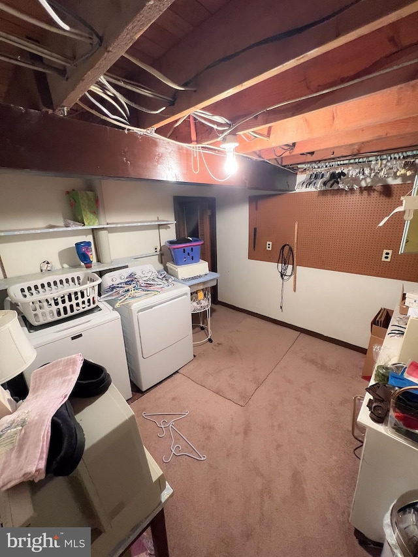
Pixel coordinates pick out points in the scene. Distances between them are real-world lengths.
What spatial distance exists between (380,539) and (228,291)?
3127 millimetres

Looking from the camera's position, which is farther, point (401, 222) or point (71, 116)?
point (401, 222)

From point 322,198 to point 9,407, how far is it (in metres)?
3.17

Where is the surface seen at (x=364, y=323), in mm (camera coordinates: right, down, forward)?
(1866, 544, 2691)

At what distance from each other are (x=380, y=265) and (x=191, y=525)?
280 cm

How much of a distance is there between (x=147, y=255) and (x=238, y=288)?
1683 mm

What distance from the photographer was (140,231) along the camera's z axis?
2846 mm

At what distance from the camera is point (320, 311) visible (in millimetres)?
3016

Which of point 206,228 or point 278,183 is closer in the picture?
point 278,183

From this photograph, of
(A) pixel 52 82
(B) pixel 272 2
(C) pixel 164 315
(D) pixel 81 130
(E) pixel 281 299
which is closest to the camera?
(B) pixel 272 2

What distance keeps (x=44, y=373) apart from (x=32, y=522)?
1.59 feet

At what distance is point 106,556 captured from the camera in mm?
849

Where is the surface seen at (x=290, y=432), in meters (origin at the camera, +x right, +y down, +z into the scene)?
(0.68, 1.29, 1.87)

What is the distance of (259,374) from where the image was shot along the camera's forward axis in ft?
8.28

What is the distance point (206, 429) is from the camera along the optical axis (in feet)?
6.28

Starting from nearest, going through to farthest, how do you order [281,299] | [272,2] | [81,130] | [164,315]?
[272,2] → [81,130] → [164,315] → [281,299]

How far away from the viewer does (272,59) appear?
678 millimetres

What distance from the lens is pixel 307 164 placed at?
246 centimetres

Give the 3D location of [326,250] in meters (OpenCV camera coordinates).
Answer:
(1.46, -0.35, 2.80)

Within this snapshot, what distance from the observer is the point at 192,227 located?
152 inches

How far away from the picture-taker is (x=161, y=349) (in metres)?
2.33

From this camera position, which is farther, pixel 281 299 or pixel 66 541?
pixel 281 299

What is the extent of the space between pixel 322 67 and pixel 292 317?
2.91 m
